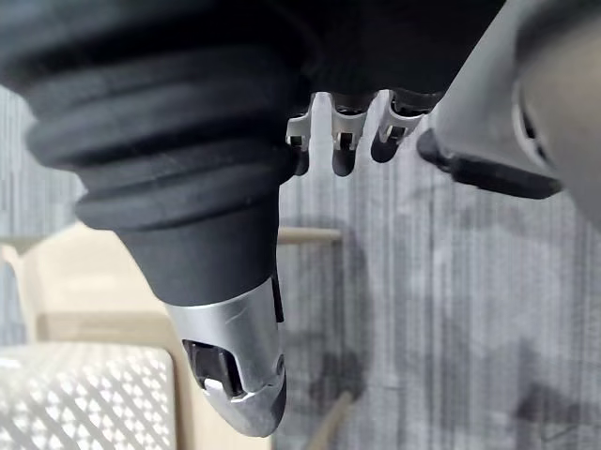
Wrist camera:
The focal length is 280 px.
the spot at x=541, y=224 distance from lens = 19 in.
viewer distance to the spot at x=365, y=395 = 22 in.
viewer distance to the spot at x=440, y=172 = 21 in.
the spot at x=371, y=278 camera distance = 22 in.
